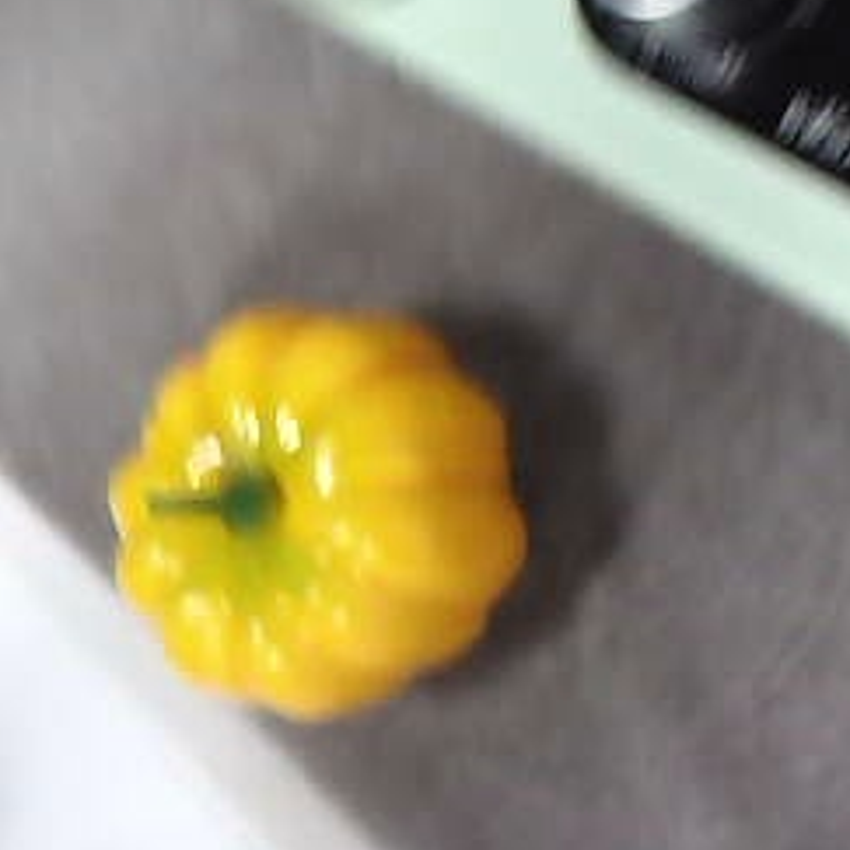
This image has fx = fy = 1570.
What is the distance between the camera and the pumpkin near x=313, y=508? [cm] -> Around 29.6 cm
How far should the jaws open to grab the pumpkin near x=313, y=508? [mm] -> Around 80 mm
